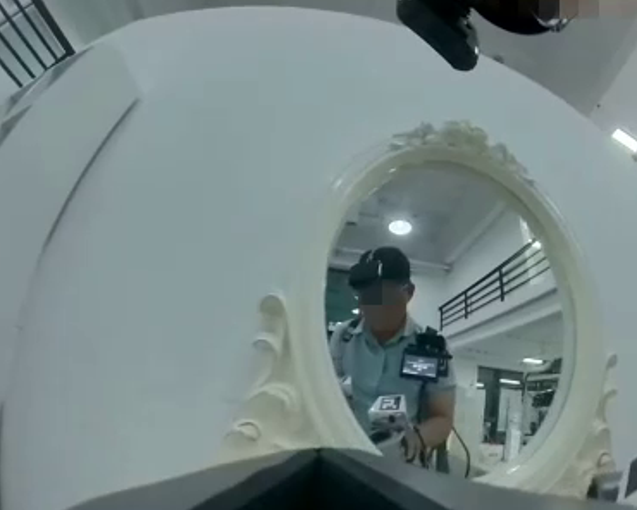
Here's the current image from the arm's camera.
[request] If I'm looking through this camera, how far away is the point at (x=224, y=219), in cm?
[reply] Approximately 46.7 cm
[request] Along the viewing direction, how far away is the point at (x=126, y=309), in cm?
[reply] Approximately 39.7 cm
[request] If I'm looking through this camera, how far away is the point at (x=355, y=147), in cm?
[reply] Approximately 52.3 cm
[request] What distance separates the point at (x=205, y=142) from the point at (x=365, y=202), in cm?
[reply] Approximately 40.5 cm
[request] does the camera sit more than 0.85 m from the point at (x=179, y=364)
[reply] No
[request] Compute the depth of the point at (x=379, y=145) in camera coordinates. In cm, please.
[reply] Approximately 46.2 cm
